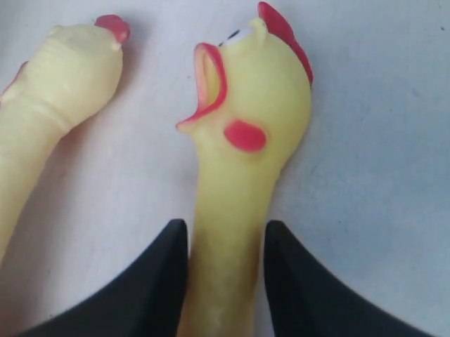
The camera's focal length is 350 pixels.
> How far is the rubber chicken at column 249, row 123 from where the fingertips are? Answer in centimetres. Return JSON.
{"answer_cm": 4.3}
